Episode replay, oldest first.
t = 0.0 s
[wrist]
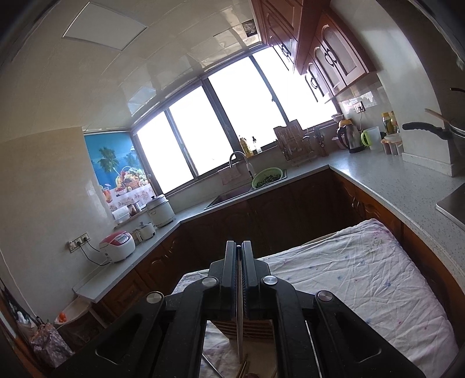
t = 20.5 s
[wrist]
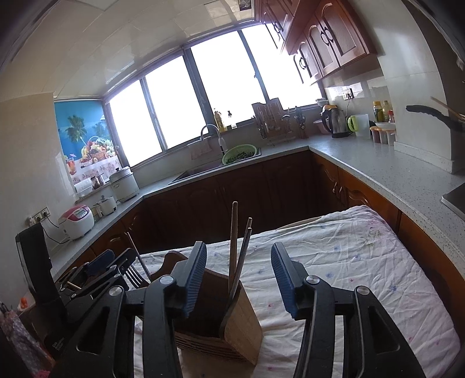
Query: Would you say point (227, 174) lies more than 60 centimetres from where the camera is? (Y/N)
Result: Y.
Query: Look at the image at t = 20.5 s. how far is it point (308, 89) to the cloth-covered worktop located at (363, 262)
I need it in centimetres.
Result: Roughly 192 centimetres.
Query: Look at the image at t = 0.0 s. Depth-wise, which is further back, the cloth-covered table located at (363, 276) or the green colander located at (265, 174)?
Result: The green colander.
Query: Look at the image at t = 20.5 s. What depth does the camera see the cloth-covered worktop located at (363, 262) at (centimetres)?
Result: Roughly 27 centimetres.
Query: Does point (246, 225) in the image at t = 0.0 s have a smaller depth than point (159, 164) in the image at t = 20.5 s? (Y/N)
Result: Y.
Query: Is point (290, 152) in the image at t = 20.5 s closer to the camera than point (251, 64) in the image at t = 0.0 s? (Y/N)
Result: Y.
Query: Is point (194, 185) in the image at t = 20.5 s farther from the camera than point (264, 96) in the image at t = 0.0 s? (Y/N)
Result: N.
